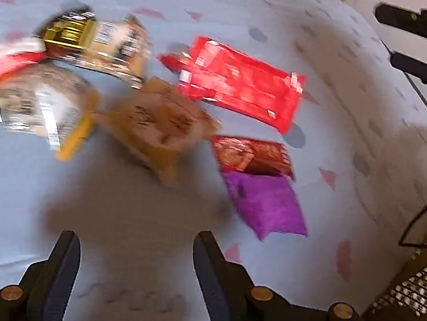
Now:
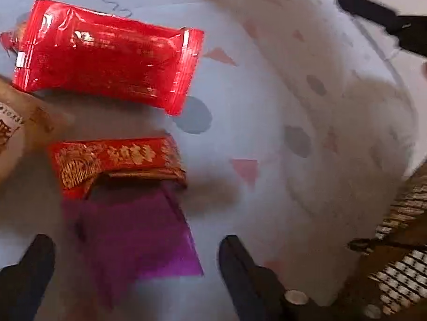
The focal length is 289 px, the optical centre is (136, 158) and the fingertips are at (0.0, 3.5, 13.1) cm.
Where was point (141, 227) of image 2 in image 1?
[275, 195]
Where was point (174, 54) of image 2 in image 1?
[287, 90]
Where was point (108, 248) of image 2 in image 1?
[258, 204]
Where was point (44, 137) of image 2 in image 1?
[209, 130]
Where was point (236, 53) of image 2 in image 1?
[319, 97]
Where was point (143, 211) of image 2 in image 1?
[276, 186]
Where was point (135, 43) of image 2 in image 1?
[264, 78]
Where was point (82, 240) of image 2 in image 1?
[242, 197]
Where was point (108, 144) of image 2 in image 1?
[251, 141]
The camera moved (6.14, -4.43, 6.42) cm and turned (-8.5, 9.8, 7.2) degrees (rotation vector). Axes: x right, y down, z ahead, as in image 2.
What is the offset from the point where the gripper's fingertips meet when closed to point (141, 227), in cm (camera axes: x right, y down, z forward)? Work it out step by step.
Same point in image 1: (275, 195)
Lens distortion: large, but it has little effect on this depth
With the camera's turn undone = (275, 195) rotated by (8.5, -9.8, -7.2) degrees = (219, 137)
Parallax in y = 137 − 227 = -90 px
Pixels from centre = 137 − 158 = -21 px
Depth = (focal length × move down − pixels from centre × move ahead) ÷ parallax = (289 × (-4.43) − (-21) × 6.42) ÷ (-90) = (-1280.27 − (-134.82)) ÷ (-90) = -1145.45 ÷ (-90) = 12.7 cm
Right of the camera = (x − centre x) × depth ÷ focal length = (141 − 136) × 12.7 ÷ 289 = 0.2 cm
Down from the camera = (y − centre y) × depth ÷ focal length = (227 − 158) × 12.7 ÷ 289 = 3.0 cm
From the fingertips = (right, down, depth) − fingertips = (0.2, 3.0, 12.7) − (0.0, 3.5, 13.1) = (0.2, -0.5, -0.4) cm
If I closed now, would that point be between the fingertips? yes
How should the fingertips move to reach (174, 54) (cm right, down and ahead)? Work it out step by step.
Same point in image 1: (287, 90)
Lens distortion: too large to triangulate
Estimated depth ≈ 16.9 cm
Right of the camera ≈ 2.3 cm
Down from the camera ≈ -6.3 cm
From the fingertips = (right, down, depth) − fingertips = (2.3, -6.3, 16.9) − (0.0, 3.5, 13.1) = (2.3, -9.8, 3.8) cm
If I closed now, would that point be between the fingertips? no
